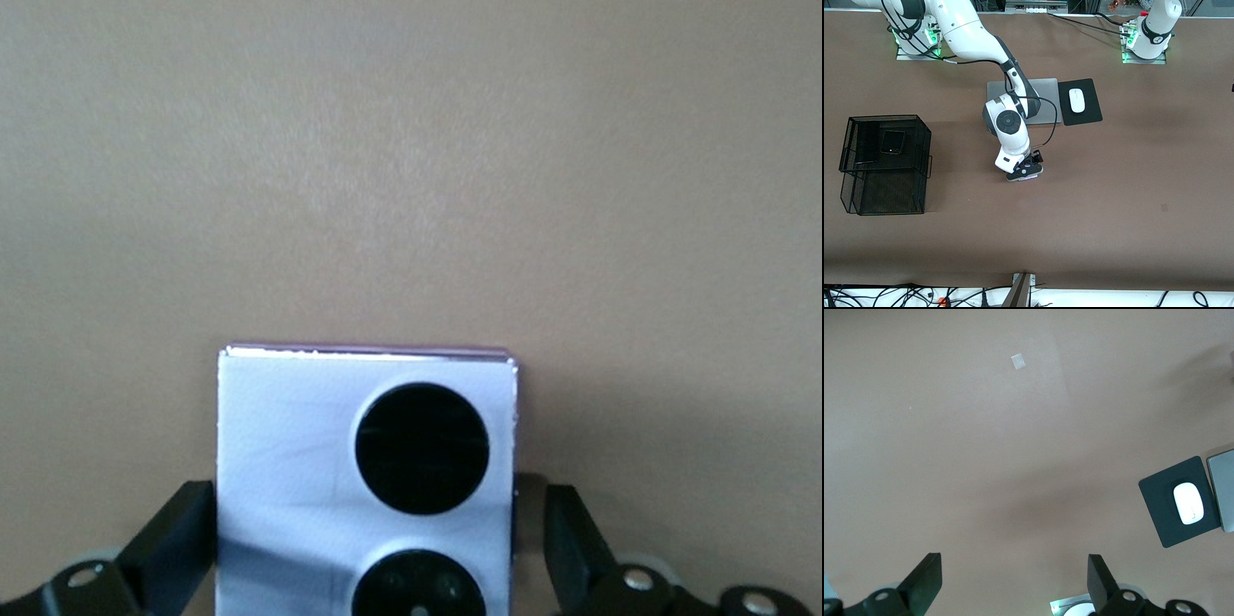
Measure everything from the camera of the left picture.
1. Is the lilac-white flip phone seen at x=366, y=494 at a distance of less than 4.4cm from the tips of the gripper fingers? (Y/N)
Y
